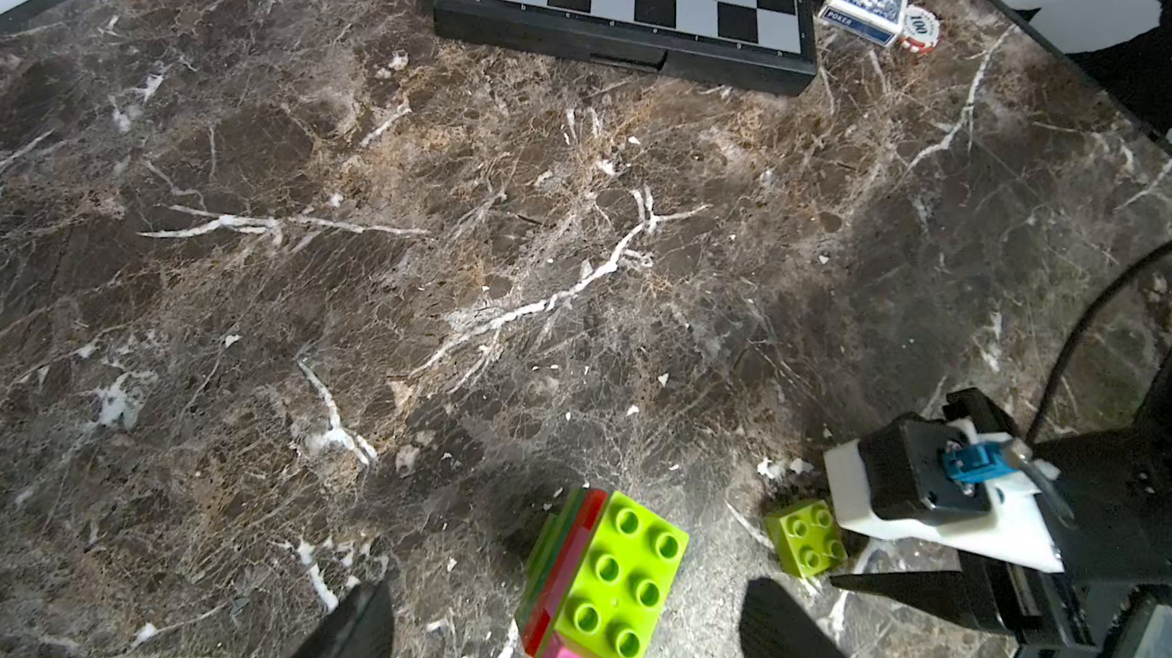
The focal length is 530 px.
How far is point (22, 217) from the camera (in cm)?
31.4
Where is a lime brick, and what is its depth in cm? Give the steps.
Pixel: (636, 550)
Endpoints: (579, 565), (665, 602)
Size in the image = sqrt((665 - 579)^2 + (602 - 565)^2) = 94 px
True size ≈ 3.1 cm
Distance = focal length * true size / size in the image = 530 * 3.1 / 94 = 17.5 cm
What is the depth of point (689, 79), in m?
0.41
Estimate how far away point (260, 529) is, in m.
0.28
